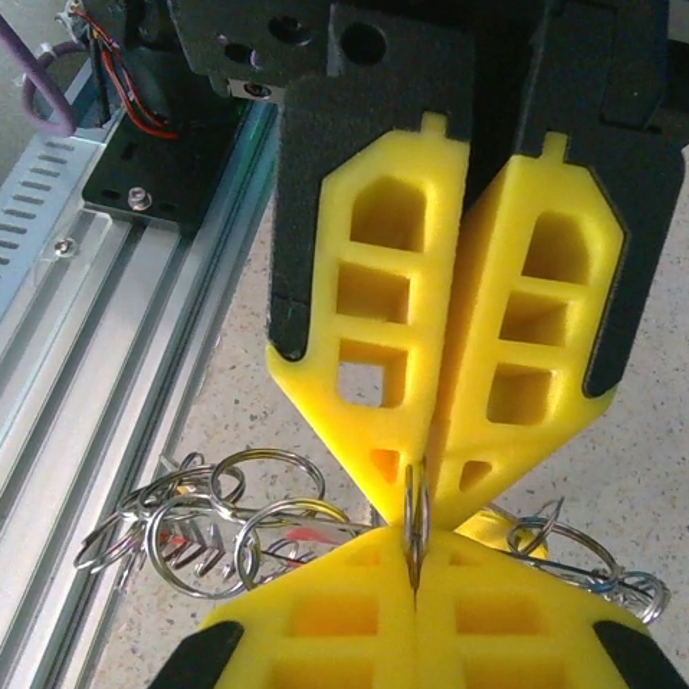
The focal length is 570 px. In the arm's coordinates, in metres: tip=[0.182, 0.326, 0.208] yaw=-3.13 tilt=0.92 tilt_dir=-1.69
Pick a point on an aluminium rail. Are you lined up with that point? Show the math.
Aluminium rail: at (75, 331)
Where the gripper would land if lowered straight down: (344, 600)
Error right in the image ≈ -0.152 m
Error up in the image ≈ 0.134 m
Image right, in the arm's axes = (cos(yaw), sin(yaw)) = (cos(-3.13), sin(-3.13)) = (-1.000, -0.012)
Image up, in the arm's axes = (-sin(yaw), cos(yaw)) = (0.012, -1.000)
Move = error right × image right + error up × image up = -0.152 × (-1.000, -0.012) + 0.134 × (0.012, -1.000) = (0.154, -0.132) m
New position = tip + move = (0.182, 0.326) + (0.154, -0.132) = (0.336, 0.194) m
Length of the move = √(0.154² + (-0.132)²) = 0.203 m
Lined up (within 0.02 m)? 0.203 ≥ 0.02, so no
